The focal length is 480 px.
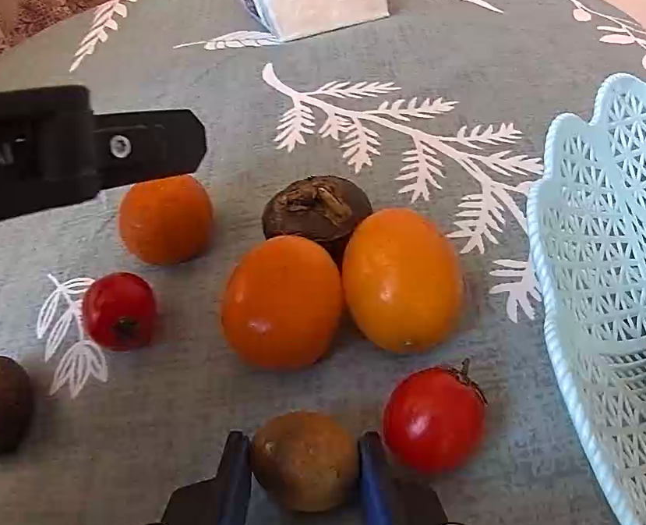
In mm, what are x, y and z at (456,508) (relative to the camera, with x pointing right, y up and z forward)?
(36, -62, 109)

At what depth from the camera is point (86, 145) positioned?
7.0cm

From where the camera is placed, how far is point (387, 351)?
0.142m

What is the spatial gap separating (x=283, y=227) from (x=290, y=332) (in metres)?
0.048

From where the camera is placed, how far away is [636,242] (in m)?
0.141

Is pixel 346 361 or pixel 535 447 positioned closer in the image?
pixel 535 447

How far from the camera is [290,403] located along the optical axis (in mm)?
140

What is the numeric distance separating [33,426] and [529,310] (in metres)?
0.181

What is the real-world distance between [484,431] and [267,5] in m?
0.311

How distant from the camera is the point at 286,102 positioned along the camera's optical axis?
26.7 centimetres

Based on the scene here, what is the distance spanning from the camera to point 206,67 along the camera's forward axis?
1.057ft

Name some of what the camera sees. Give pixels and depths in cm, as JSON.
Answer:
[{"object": "dark brown fruit", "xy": [315, 211], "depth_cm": 16.8}, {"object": "round brown fruit", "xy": [305, 459], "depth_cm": 10.6}, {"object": "red tomato", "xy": [434, 418], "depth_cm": 11.1}, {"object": "small tomato", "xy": [120, 311], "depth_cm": 15.2}]

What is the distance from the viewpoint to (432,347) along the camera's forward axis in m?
0.146

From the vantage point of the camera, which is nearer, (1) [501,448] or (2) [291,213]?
(1) [501,448]

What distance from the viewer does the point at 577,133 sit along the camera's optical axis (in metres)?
0.131

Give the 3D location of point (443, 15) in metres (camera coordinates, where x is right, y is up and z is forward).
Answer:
(0.094, 0.195, 0.331)

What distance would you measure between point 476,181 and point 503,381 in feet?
0.314

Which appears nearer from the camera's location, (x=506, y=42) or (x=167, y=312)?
(x=167, y=312)
